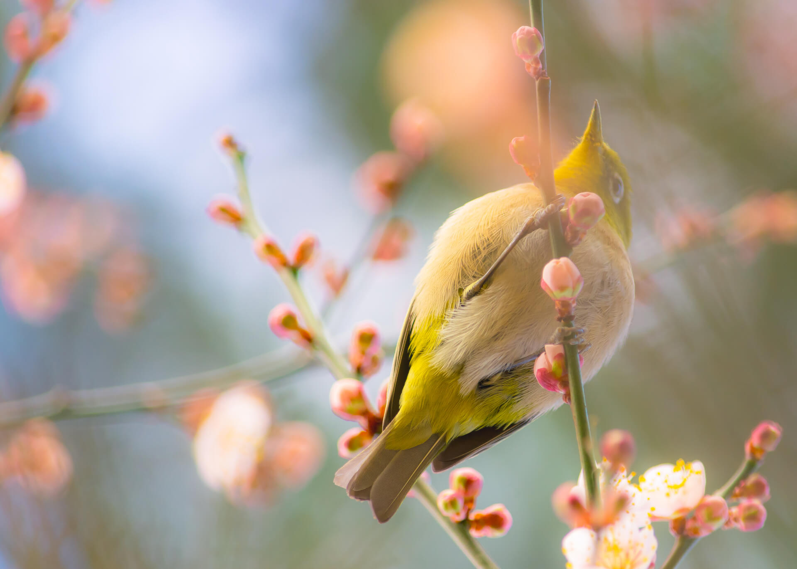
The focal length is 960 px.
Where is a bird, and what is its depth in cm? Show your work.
Position in the image: (494, 324)
Opposite edges: (370, 499), (615, 152)
Apparent size = √((615 − 370)² + (499 − 152)²) = 425 px
True size ≈ 9.4 cm
Depth = focal length × true size ÷ apparent size = 960 × 9.4 ÷ 425 = 21.2 cm
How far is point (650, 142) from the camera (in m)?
0.214
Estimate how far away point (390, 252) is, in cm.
26.7
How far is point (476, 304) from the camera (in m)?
0.207
